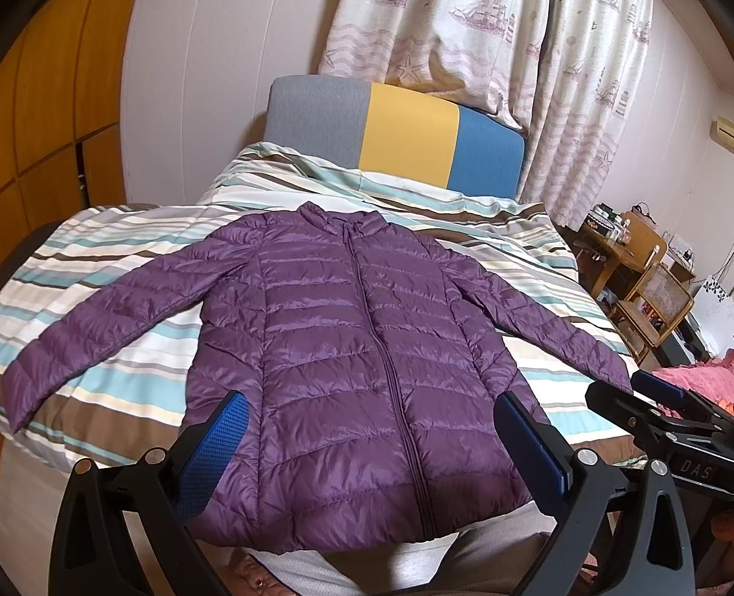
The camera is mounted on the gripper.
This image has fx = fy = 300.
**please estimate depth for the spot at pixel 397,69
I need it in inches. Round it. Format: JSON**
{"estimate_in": 40}

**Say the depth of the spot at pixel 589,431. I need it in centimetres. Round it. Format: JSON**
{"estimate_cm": 34}

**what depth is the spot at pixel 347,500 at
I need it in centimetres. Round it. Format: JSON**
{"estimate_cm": 21}

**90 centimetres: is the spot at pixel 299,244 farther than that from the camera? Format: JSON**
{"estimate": false}

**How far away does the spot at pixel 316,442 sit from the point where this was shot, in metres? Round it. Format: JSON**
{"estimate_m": 0.25}

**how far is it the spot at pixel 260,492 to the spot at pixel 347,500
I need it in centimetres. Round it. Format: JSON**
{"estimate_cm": 8}

